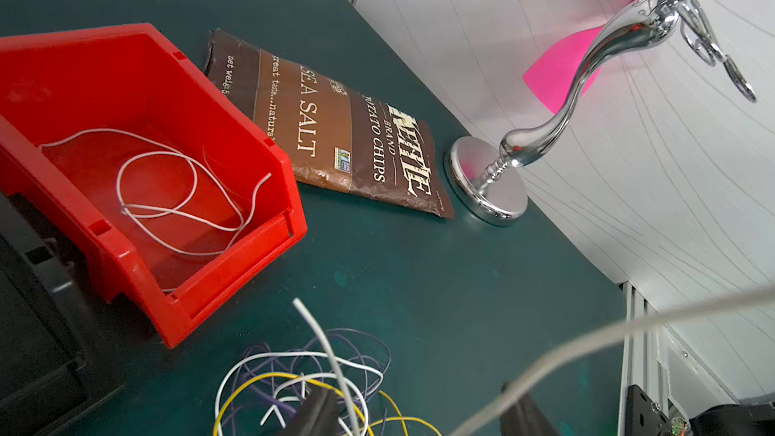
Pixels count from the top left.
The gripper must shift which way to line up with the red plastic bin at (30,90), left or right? Left.
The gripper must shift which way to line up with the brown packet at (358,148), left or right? Left.
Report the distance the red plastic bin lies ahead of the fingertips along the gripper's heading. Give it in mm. 158 mm.
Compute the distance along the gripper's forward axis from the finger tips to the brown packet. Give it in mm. 309 mm.
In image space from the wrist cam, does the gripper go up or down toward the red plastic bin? Up.
